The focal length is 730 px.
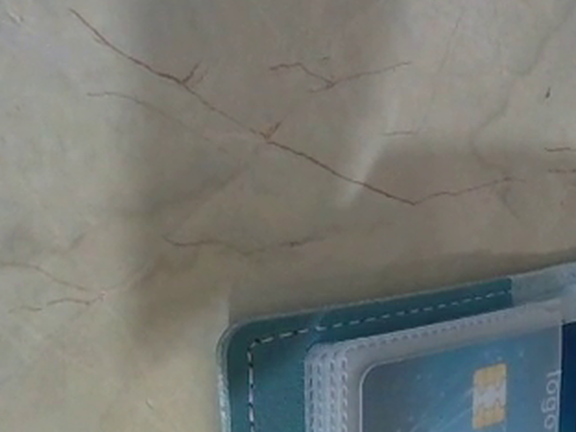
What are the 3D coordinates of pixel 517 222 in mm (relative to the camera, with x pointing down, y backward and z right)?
(1, -141, 46)

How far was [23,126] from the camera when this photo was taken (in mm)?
95

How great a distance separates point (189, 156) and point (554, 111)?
7.9 centimetres

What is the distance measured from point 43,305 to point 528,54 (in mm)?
99

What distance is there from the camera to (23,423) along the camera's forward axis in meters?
0.096

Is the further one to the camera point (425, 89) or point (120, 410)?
point (425, 89)

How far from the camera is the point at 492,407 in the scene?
12.2cm

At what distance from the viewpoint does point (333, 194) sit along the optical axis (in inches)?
4.66

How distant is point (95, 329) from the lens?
3.94 inches

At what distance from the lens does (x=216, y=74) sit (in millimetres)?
107

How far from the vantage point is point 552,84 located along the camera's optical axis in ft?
0.471

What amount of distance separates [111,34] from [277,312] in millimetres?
46

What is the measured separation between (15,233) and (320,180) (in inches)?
1.79

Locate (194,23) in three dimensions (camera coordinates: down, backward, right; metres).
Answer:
(-0.026, -0.105, -0.012)

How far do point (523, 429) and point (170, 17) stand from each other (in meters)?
0.091

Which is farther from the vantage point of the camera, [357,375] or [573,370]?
[573,370]

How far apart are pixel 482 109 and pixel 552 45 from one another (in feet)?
0.077

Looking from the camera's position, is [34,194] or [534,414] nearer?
[34,194]

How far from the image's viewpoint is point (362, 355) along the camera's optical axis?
0.107 m

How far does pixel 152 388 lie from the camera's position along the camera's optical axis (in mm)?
104

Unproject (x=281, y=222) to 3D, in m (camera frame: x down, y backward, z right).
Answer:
(0.001, -0.114, -0.001)
